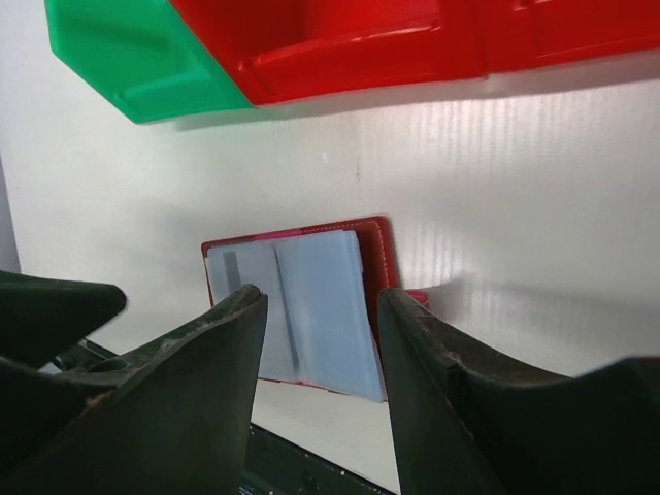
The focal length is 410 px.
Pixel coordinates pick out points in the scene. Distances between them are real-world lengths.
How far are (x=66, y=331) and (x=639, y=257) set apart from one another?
0.874 feet

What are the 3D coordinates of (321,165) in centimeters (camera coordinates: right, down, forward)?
(-0.4, -4.5, 23.4)

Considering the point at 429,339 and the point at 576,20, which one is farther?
the point at 576,20

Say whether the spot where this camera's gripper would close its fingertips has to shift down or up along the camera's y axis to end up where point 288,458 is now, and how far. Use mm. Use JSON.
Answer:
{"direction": "down", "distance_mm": 138}

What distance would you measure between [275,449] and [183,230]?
0.183 meters

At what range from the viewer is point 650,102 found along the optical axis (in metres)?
0.144

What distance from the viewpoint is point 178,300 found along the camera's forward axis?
34.4 cm

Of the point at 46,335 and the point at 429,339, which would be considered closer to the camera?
the point at 429,339

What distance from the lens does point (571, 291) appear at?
6.59 inches

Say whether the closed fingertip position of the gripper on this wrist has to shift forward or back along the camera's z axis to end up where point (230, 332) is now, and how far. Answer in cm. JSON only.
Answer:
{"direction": "back", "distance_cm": 5.1}

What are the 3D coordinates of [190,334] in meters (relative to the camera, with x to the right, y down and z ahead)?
(-0.031, 0.021, 0.092)

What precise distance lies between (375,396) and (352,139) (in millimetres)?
142

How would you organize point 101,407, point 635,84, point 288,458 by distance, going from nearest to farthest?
point 101,407, point 635,84, point 288,458

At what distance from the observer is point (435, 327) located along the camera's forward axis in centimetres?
9.9

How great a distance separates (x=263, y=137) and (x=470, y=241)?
14.3 centimetres

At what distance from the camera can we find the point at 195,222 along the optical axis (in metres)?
0.312

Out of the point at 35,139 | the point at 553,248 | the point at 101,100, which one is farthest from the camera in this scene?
the point at 35,139

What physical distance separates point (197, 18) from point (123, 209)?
25.0 centimetres

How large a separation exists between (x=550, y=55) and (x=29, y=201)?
59.7 cm

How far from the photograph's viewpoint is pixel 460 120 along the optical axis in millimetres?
183

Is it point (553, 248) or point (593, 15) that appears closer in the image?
point (593, 15)

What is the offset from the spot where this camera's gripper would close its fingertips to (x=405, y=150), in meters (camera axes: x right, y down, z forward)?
(0.041, -0.066, 0.052)

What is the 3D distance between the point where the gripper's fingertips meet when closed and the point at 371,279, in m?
0.077

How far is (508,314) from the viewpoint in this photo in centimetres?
18.4

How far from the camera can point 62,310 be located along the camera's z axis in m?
0.207

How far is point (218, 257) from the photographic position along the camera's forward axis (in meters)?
0.293

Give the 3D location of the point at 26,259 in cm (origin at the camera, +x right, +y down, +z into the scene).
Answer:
(-42.0, 2.1, 55.9)
